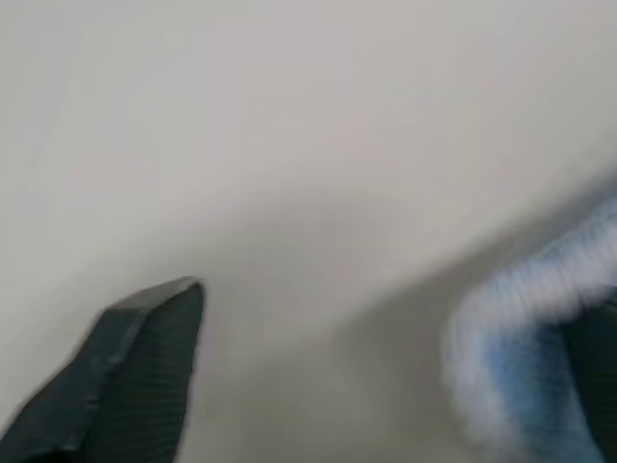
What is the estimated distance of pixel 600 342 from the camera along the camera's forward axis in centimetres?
7.9

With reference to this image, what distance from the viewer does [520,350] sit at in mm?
94

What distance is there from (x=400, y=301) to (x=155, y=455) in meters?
0.068

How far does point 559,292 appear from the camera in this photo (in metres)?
0.090

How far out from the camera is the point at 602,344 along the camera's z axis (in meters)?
0.079

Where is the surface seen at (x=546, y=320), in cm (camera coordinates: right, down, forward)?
(4.3, 1.6, 8.9)

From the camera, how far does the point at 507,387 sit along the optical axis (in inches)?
3.67

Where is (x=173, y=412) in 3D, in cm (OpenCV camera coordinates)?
(-2.1, 2.9, 8.1)

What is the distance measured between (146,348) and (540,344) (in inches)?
2.67

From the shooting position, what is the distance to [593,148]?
0.124 metres

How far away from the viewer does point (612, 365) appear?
0.249 ft

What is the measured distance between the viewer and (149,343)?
0.073m

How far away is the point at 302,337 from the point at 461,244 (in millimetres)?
45

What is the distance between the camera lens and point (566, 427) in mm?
88

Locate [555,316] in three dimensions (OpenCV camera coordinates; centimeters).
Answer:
(4.2, 1.5, 8.5)
